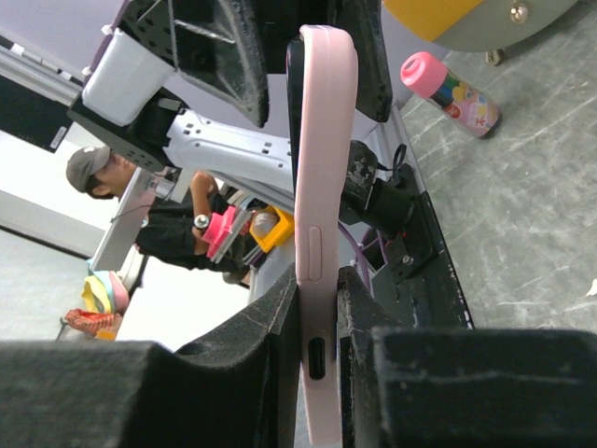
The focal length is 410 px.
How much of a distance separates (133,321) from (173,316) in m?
0.25

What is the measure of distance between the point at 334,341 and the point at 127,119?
0.45 meters

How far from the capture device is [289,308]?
0.10m

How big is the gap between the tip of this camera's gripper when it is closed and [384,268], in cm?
41.1

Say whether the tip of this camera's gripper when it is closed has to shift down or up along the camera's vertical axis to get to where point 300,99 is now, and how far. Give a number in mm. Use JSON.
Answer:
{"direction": "up", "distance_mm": 48}

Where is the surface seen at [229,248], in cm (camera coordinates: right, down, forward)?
(-25.8, 9.4, 157.0)

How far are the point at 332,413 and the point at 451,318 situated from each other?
31.8cm

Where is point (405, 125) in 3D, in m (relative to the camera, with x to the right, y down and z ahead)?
(0.185, -0.170, 0.682)

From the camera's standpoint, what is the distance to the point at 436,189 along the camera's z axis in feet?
1.71

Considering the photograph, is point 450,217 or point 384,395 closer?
point 384,395

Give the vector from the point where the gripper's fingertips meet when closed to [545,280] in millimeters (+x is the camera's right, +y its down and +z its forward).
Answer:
(200, 30, 175)

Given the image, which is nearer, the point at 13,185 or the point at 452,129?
the point at 452,129

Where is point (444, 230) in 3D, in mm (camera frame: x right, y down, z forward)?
(176, 7, 471)

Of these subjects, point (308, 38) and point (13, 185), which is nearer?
point (308, 38)

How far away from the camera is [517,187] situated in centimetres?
39.7

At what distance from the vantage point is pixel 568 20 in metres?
0.43

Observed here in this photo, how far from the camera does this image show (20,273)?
3.06 m

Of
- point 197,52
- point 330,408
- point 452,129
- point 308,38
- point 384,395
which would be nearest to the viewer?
point 384,395

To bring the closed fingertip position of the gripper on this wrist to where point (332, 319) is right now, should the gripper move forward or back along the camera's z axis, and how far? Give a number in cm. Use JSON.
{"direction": "back", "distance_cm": 3.1}

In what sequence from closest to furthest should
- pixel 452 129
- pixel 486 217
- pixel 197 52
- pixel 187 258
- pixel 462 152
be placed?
1. pixel 197 52
2. pixel 486 217
3. pixel 462 152
4. pixel 452 129
5. pixel 187 258

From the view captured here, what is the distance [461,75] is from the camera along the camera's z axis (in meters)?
0.59

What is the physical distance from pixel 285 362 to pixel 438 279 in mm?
385

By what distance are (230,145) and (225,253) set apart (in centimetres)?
113.6

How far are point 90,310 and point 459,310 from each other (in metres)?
3.03

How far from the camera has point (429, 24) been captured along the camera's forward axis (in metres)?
0.48

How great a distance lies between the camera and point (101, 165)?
5.797 ft

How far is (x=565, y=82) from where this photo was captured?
1.295ft
